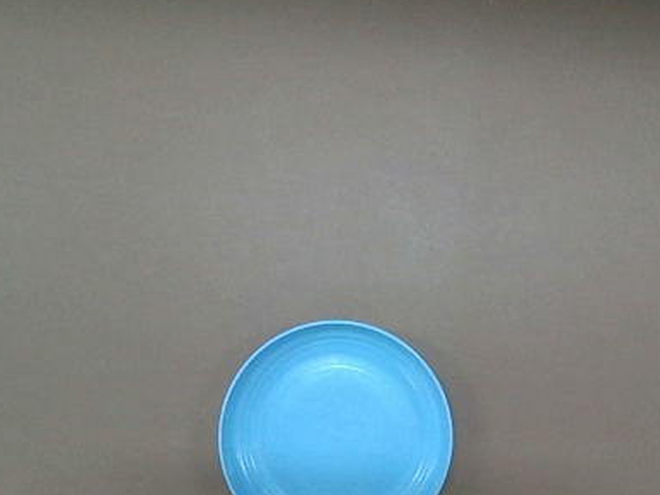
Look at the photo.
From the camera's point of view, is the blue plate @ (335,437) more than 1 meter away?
no
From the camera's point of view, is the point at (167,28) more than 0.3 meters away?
yes
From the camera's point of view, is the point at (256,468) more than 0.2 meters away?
yes
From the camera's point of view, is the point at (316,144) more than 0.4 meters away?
yes
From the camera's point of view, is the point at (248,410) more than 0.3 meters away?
yes
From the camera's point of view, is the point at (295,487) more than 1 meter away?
no
